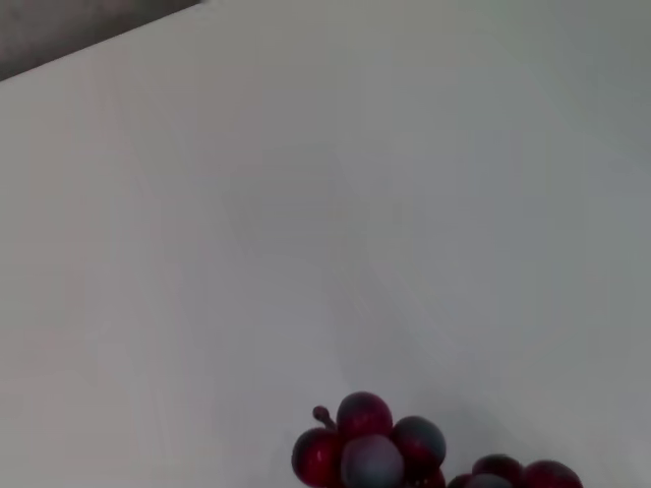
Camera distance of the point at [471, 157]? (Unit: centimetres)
29.2
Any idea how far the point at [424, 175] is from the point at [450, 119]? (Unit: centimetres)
3.4
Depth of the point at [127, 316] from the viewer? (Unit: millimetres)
278
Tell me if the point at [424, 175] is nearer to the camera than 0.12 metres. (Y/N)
N
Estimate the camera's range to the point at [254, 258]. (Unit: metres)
0.282
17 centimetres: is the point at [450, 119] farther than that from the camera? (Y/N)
Y
